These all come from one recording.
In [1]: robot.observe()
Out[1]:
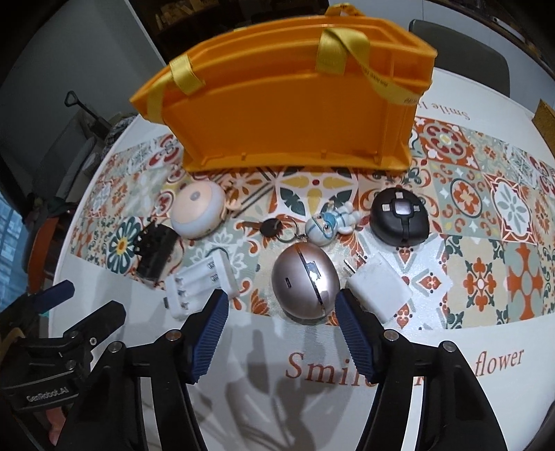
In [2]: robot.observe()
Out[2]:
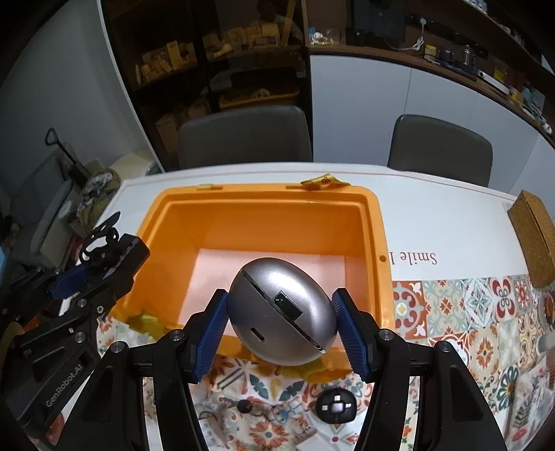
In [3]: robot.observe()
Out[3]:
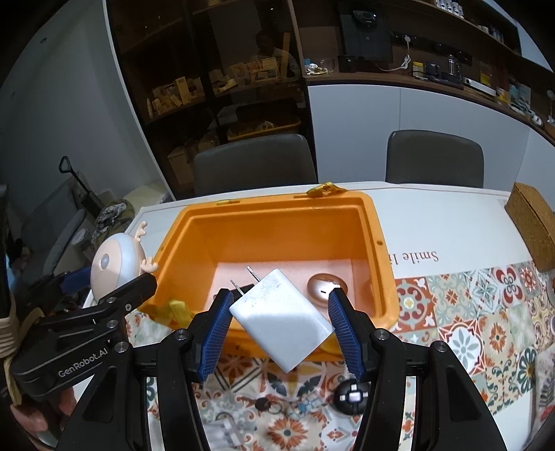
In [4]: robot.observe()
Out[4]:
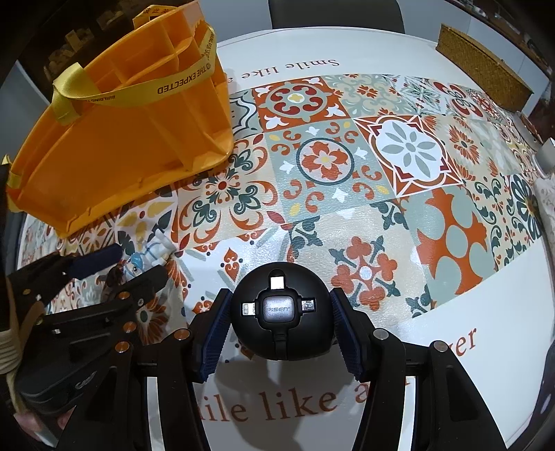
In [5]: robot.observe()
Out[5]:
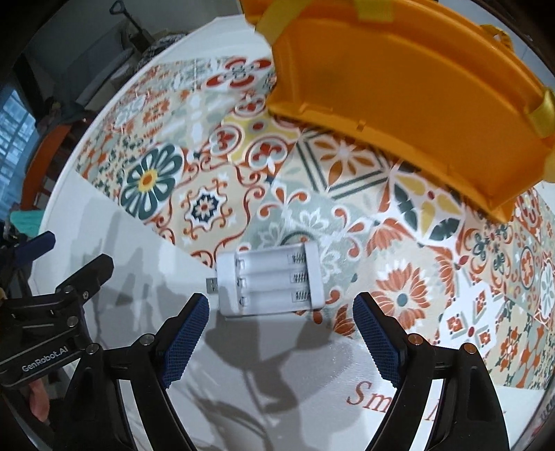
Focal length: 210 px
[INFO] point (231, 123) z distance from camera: 20.3 centimetres
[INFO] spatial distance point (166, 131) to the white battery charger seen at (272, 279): 22.5 centimetres
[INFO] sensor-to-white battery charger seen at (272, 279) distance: 15.2 centimetres
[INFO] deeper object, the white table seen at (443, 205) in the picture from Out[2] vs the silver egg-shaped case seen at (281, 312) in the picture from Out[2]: The white table
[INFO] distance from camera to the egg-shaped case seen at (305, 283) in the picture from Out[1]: 15.4 centimetres
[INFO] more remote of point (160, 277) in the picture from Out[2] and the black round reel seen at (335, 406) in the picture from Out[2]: Point (160, 277) in the picture from Out[2]
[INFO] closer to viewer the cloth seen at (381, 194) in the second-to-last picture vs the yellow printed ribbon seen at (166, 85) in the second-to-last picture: The yellow printed ribbon
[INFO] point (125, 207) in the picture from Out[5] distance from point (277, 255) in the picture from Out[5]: 18.6 centimetres
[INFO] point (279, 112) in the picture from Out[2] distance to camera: 47.4 centimetres
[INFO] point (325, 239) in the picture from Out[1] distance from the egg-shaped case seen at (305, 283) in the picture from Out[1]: 4.3 centimetres
